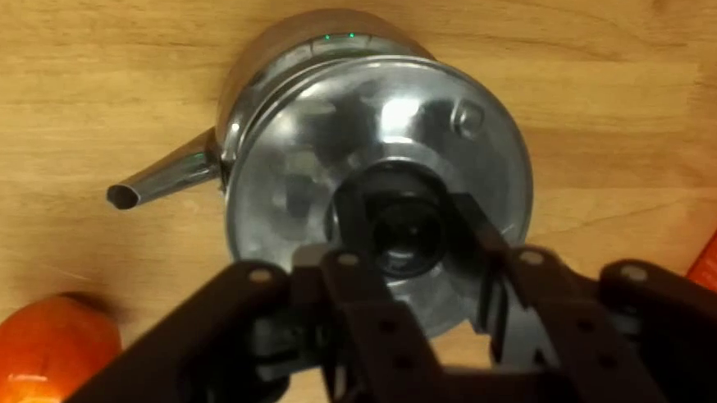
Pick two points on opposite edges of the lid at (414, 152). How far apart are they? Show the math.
Real span ≈ 8.8 cm
Opposite edges: (232, 173), (523, 141)
Span in the image = √((523 − 232)² + (173 − 141)²) = 293 px
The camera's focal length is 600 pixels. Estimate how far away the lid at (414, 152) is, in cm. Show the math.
Depth = focal length × real span ÷ span in the image = 600 × 8.8 ÷ 293 = 18.0 cm
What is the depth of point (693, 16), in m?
0.321
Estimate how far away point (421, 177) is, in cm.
16.8
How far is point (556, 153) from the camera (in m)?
0.348
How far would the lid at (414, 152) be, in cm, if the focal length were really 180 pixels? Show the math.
Depth = focal length × real span ÷ span in the image = 180 × 8.8 ÷ 293 = 5.4 cm
